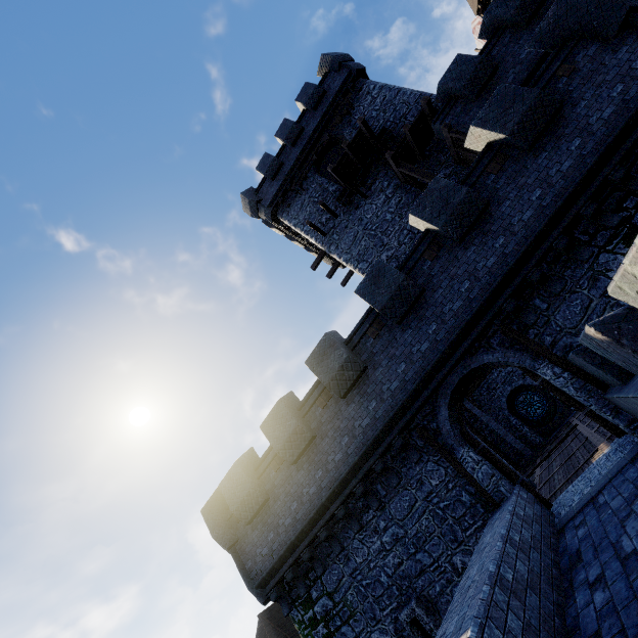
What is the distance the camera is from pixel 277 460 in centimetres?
1178

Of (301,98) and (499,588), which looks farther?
(301,98)

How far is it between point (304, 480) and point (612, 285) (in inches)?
417

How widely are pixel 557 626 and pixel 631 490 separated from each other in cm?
310

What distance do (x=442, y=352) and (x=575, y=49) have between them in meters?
9.08

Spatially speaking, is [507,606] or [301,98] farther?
[301,98]

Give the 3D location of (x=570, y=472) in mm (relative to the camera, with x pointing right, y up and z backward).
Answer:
(8117, -4959, -10476)

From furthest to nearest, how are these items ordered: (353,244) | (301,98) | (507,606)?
1. (301,98)
2. (353,244)
3. (507,606)

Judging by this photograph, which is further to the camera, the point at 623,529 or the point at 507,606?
the point at 623,529

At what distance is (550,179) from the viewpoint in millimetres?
8679

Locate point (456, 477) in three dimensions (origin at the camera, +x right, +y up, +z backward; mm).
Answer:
(3803, -4373, -8966)

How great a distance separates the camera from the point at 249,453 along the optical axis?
1307cm

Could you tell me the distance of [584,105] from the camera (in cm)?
857

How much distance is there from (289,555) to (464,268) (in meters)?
10.8

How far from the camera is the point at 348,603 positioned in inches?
391

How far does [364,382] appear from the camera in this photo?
10537mm

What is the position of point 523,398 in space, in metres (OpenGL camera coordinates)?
(15.38, -5.92, -24.33)

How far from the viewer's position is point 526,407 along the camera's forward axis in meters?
24.1

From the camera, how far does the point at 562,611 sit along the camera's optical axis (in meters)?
4.49

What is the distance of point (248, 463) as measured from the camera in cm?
1254

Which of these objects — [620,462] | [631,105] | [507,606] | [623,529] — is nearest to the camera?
[507,606]

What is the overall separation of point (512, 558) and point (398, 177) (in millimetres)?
15919

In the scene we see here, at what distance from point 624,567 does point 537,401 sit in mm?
23203
